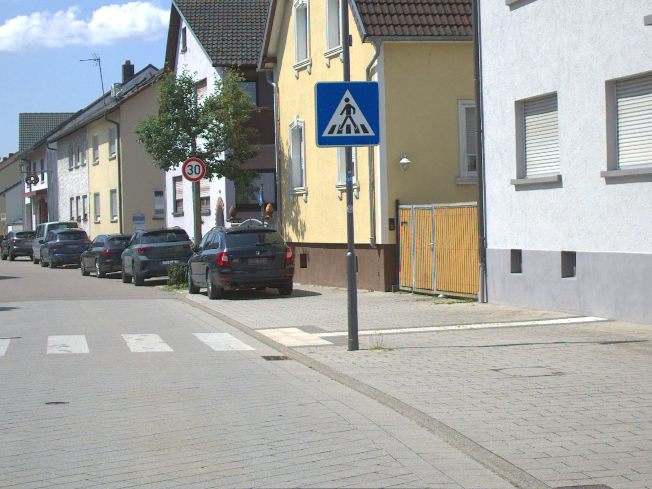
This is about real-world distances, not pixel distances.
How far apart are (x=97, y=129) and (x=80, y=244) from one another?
42.4 feet

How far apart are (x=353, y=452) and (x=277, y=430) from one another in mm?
1028

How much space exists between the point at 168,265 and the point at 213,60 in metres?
9.32

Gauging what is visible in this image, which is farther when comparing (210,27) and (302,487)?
(210,27)

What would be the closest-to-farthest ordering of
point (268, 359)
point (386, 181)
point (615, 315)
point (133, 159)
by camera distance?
point (268, 359)
point (615, 315)
point (386, 181)
point (133, 159)

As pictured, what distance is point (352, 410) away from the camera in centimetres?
1125

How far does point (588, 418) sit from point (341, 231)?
21438mm

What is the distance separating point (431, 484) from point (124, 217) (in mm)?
55247

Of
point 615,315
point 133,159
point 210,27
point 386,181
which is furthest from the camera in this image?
point 133,159

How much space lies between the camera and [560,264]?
69.5 ft

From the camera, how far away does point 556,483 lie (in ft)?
26.0

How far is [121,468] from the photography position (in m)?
8.61

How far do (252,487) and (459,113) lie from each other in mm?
21286

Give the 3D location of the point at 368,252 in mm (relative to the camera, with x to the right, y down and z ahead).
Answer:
(923, 158, 30150)

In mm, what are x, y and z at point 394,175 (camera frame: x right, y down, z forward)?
(1384, -1396, 28371)

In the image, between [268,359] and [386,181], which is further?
[386,181]

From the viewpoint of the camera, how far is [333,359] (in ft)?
51.0

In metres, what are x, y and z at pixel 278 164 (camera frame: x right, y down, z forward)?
(-1.46, -2.45, 43.36)

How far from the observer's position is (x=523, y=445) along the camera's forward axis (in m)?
9.27

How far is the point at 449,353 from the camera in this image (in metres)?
15.9

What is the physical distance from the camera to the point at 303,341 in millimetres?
18108

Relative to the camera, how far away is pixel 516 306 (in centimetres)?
2312

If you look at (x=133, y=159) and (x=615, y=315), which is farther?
(x=133, y=159)
